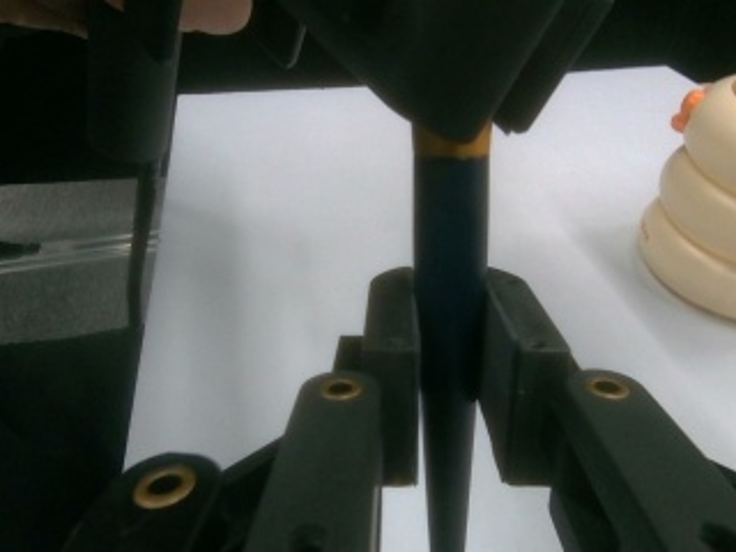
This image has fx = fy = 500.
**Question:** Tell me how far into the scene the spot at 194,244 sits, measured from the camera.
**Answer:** approximately 29.4 centimetres

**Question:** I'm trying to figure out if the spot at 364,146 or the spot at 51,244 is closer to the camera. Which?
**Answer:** the spot at 364,146

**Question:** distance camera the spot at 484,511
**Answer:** approximately 18.1 centimetres

